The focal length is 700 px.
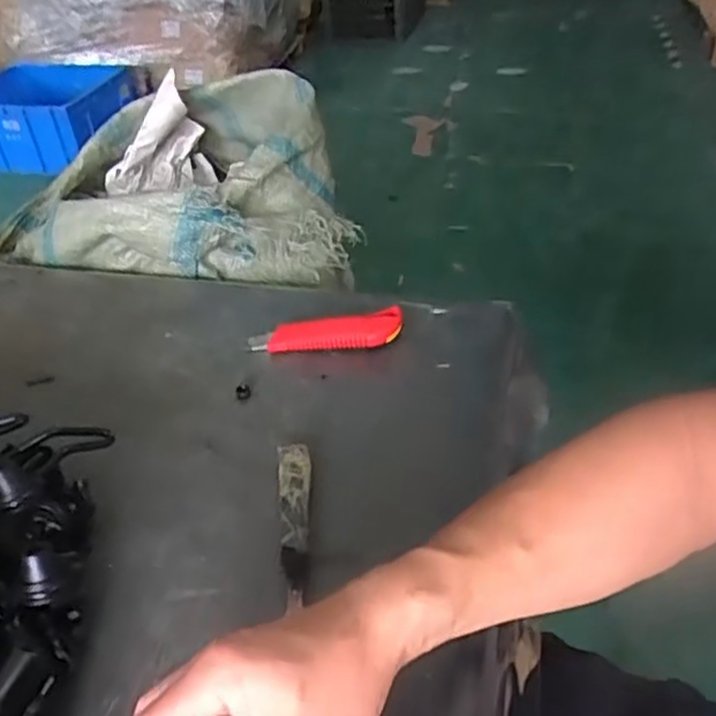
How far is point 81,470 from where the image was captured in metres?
0.54

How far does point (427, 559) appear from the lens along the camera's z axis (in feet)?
1.16

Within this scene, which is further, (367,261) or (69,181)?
(367,261)

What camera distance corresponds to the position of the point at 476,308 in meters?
0.72

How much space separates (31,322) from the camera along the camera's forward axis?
74.0 centimetres

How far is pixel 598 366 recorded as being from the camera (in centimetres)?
196.7

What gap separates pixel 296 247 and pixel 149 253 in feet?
0.57

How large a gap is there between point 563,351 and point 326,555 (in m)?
1.60

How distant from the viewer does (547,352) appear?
198.3 cm

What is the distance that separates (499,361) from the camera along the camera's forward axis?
0.69 metres

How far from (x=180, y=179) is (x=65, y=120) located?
176.2cm

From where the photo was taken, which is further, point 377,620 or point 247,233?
point 247,233

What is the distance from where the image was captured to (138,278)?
808 millimetres

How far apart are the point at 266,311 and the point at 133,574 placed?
30.9cm

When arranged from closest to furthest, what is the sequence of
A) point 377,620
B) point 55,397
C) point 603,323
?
point 377,620, point 55,397, point 603,323

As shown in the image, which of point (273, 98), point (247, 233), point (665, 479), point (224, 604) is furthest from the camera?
point (273, 98)

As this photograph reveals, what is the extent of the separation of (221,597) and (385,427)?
0.651ft

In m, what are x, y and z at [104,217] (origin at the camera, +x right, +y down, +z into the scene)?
(-0.289, -0.160, 0.779)

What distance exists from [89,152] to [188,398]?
60.4 cm

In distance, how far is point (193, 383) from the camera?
66.2cm

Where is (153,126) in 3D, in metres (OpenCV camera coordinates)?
(-0.301, -0.342, 1.008)

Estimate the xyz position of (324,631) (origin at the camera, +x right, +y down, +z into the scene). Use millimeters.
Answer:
(-16, 128, 333)
